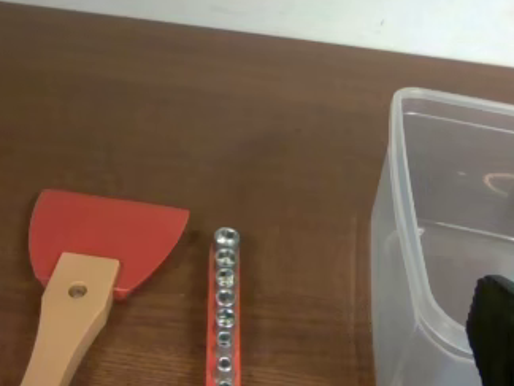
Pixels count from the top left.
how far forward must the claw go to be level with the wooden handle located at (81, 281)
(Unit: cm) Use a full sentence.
Depth-wise, along the approach, the wooden handle lies in front of the fingers by 14.0 cm.
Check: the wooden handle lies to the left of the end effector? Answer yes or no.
yes
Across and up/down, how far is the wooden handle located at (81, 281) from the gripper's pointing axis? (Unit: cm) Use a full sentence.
To line the gripper up with the wooden handle located at (81, 281) in its own frame, it should move 7.9 cm to the left and 12.6 cm down.
